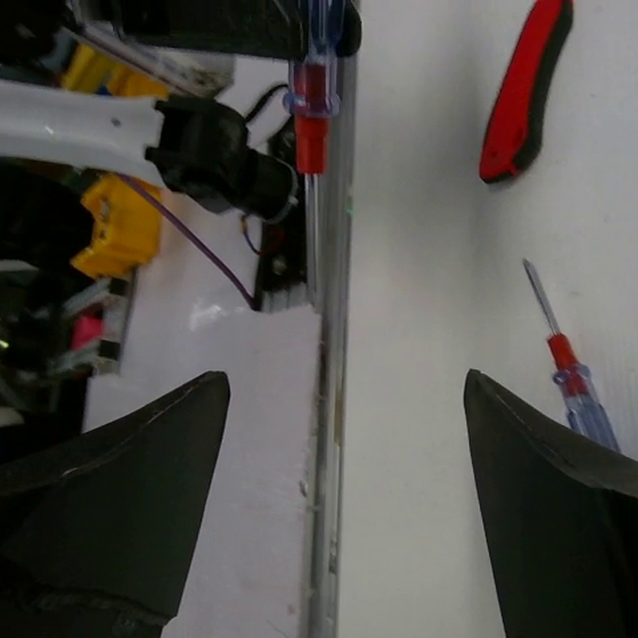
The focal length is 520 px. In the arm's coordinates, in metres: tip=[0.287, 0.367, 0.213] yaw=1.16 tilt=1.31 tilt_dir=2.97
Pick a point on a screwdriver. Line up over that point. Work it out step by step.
Screwdriver: at (585, 412)
Where the gripper would land: (598, 443)
Error right in the image ~ 0.001 m
Error up in the image ~ 0.016 m
Image right, in the arm's axes = (cos(yaw), sin(yaw)) = (cos(1.16), sin(1.16)) = (0.399, 0.917)
Image up, in the arm's axes = (-sin(yaw), cos(yaw)) = (-0.917, 0.399)
Move = error right * image right + error up * image up = 0.001 * (0.399, 0.917) + 0.016 * (-0.917, 0.399) = (-0.014, 0.007) m
Target = tip + move = (0.287, 0.367) + (-0.014, 0.007) = (0.273, 0.374) m
Distance to move = sqrt((-0.014)**2 + 0.007**2) = 0.016 m
Lined up already (within 0.02 m)? 0.016 < 0.02, so yes
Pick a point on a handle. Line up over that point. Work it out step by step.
Handle: at (515, 129)
Where the gripper would land: (598, 443)
Error right in the image ~ -0.017 m
Error up in the image ~ 0.207 m
Image right, in the arm's axes = (cos(yaw), sin(yaw)) = (cos(1.16), sin(1.16)) = (0.399, 0.917)
Image up, in the arm's axes = (-sin(yaw), cos(yaw)) = (-0.917, 0.399)
Move = error right * image right + error up * image up = -0.017 * (0.399, 0.917) + 0.207 * (-0.917, 0.399) = (-0.197, 0.067) m
Target = tip + move = (0.287, 0.367) + (-0.197, 0.067) = (0.090, 0.434) m
Distance to move = sqrt((-0.197)**2 + 0.067**2) = 0.208 m
Lined up already (within 0.02 m)? 0.208 >= 0.02, so no
